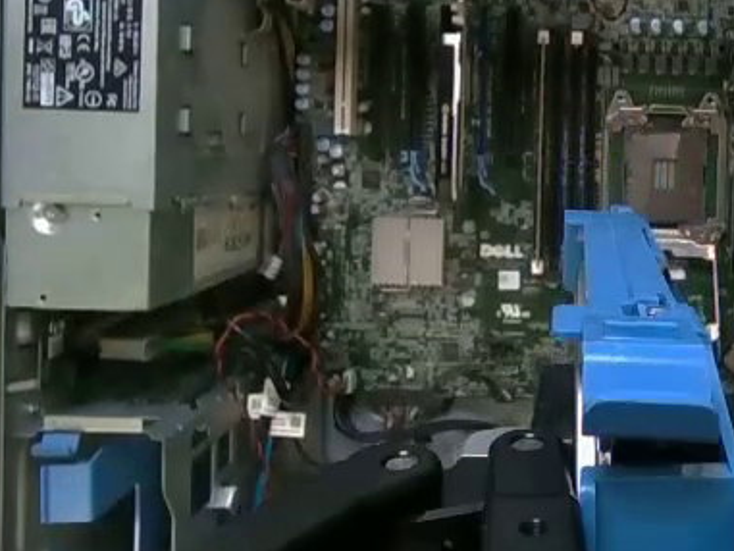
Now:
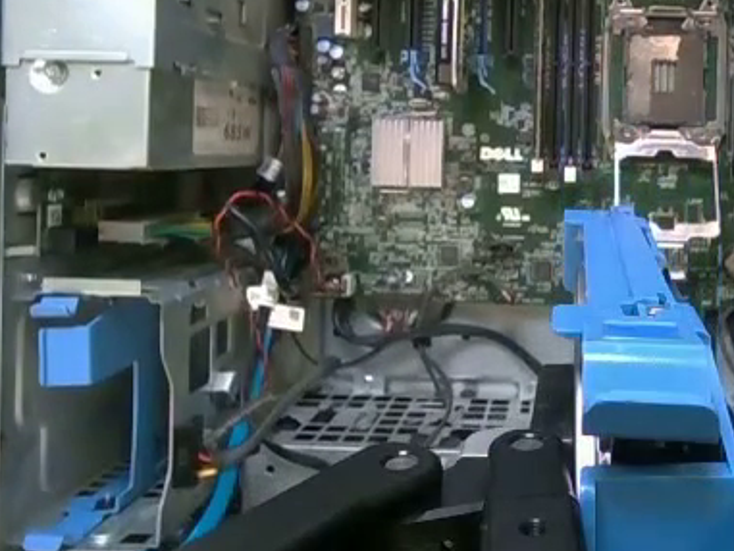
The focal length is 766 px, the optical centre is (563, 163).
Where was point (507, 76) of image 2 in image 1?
[507, 173]
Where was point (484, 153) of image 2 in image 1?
[484, 250]
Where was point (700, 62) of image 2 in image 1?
[700, 160]
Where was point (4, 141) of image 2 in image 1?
[5, 282]
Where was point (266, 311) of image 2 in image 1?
[267, 420]
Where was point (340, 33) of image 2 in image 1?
[339, 133]
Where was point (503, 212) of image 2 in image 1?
[503, 309]
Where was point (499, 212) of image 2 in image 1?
[500, 309]
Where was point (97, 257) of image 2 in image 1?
[97, 385]
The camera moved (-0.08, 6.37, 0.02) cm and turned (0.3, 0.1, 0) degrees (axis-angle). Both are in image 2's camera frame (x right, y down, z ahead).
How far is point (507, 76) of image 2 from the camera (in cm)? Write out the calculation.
Match in image 1: (507, 173)
Lens distortion: small
With the camera's turn undone = (507, 173) rotated by (-0.3, -0.1, 0) degrees = (506, 177)
Parallax in y = 177 - 76 = 101 px
Pixels from centre = 177 - 163 = 14 px
Depth = (focal length · move down - pixels from centre · move ahead) / parallax = (766 · 6.37 - 14 · 0.02) / 101 = (4879.42 - 0.28) / 101 = 4879.14 / 101 = 48.3 cm
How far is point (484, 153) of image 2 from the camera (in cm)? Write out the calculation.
Match in image 1: (484, 250)
Lens distortion: small
With the camera's turn undone = (484, 250) rotated by (-0.3, -0.1, 0) degrees = (483, 254)
Parallax in y = 254 - 153 = 101 px
Pixels from centre = 254 - 163 = 91 px
Depth = (focal length · move down - pixels from centre · move ahead) / parallax = (766 · 6.37 - 91 · 0.02) / 101 = (4879.42 - 1.82) / 101 = 4877.6 / 101 = 48.3 cm
